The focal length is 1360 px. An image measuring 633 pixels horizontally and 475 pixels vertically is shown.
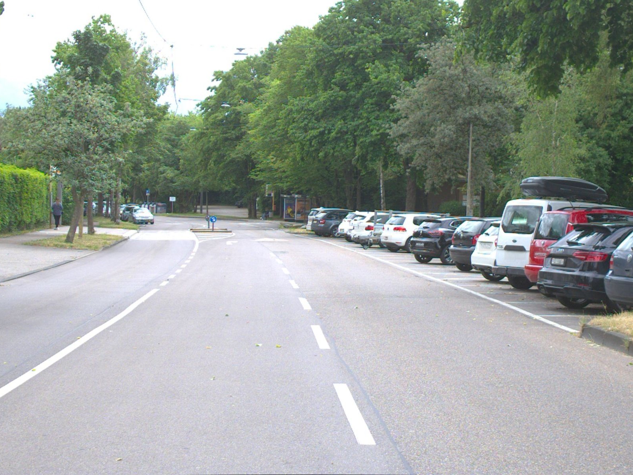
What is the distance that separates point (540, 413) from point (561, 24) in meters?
13.8

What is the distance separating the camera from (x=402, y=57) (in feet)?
233

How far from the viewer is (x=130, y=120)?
54.2 m

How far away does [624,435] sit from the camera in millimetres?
9247

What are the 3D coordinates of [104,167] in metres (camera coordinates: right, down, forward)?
(-7.70, -2.54, 49.09)

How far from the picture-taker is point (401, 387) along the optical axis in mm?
11569

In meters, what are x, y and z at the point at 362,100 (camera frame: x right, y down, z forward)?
(2.45, -7.15, 71.25)

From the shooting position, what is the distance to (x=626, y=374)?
41.6 feet

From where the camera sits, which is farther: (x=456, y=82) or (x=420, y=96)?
(x=420, y=96)

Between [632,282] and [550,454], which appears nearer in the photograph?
[550,454]

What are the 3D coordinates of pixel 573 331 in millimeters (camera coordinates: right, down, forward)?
(3275, 1188, 17317)

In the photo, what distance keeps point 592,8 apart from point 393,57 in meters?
50.6

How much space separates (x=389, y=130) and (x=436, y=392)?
191 ft

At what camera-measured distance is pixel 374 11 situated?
72115 millimetres

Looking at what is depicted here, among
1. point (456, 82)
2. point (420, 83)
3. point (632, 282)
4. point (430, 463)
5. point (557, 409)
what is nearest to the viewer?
point (430, 463)

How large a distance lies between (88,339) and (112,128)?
35044mm

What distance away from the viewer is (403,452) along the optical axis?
8.45m

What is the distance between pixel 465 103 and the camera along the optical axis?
193 ft

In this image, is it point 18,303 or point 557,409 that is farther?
point 18,303

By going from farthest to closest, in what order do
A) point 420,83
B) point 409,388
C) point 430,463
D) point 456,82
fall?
1. point 420,83
2. point 456,82
3. point 409,388
4. point 430,463

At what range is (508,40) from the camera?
25251 mm

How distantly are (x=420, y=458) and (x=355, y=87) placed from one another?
69.2m

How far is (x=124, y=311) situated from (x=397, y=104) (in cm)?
5235
